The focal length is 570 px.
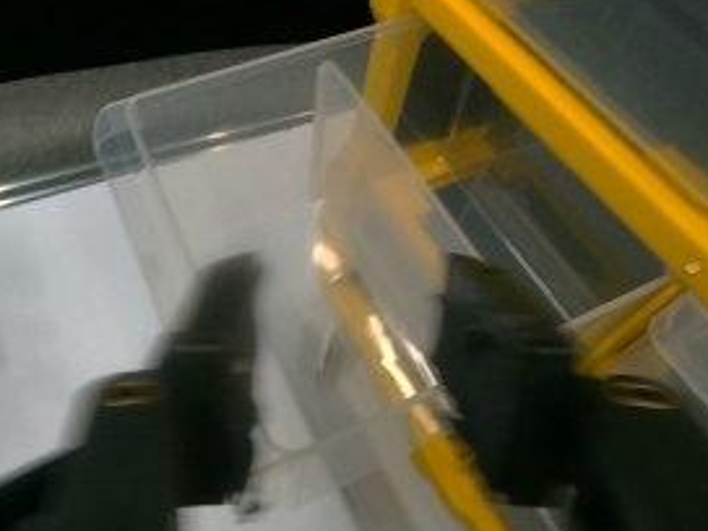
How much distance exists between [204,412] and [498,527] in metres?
0.245

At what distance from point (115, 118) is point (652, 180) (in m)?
0.152

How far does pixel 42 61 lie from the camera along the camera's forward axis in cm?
127.2

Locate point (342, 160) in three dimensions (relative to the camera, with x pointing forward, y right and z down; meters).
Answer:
(0.216, -0.005, -0.040)

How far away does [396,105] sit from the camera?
0.240 meters

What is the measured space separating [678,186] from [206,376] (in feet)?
0.411

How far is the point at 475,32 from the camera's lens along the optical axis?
0.602ft

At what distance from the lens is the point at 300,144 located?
0.226 m

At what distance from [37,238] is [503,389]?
359 mm

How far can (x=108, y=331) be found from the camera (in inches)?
12.96

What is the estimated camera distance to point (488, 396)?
0.090 meters

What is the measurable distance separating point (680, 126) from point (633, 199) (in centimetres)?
2.0

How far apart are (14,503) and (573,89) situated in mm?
166

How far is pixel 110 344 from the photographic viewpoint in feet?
1.065

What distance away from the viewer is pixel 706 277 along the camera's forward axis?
0.140m

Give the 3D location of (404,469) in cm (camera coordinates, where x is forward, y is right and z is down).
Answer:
(31.2, 2.7, 11.2)

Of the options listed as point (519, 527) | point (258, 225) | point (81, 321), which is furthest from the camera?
point (81, 321)

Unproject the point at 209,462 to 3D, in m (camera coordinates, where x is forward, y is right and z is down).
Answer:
(0.080, -0.021, 0.029)

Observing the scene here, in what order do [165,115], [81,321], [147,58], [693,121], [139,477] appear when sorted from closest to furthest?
[139,477] < [693,121] < [165,115] < [81,321] < [147,58]

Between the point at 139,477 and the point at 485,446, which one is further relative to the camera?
the point at 485,446

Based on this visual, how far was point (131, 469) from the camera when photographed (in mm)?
61

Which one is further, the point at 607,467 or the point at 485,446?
the point at 485,446
